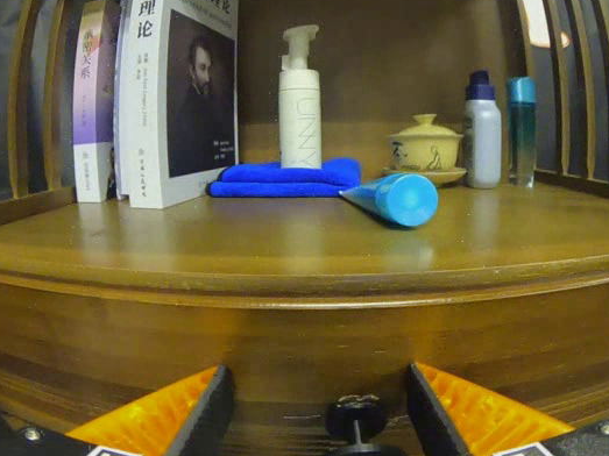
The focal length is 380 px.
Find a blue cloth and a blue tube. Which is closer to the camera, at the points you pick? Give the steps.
Blue cloth: pixel (246, 180), depth ≈ 34.9 cm
Blue tube: pixel (396, 198), depth ≈ 21.2 cm
Comparison: 21.2 < 34.9
Closer to the camera: blue tube
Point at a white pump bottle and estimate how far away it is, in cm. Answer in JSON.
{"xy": [298, 78], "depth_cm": 36.1}
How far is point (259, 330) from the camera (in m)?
0.134
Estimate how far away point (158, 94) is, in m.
0.274
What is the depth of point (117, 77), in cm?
30.8
